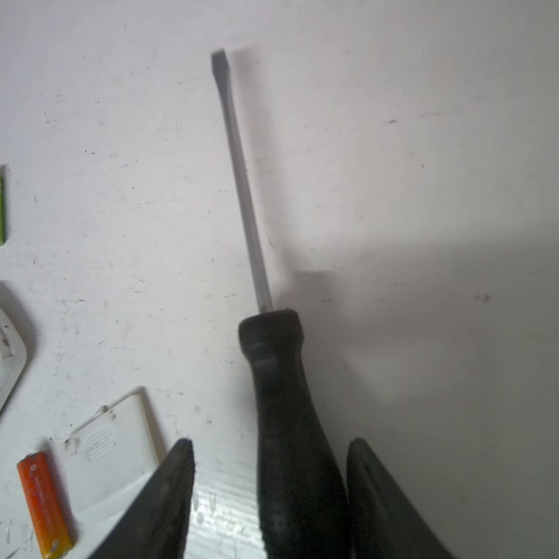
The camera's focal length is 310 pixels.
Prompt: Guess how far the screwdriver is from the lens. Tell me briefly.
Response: 82 mm, roughly.

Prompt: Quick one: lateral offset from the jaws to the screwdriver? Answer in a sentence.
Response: It's 9 mm right.

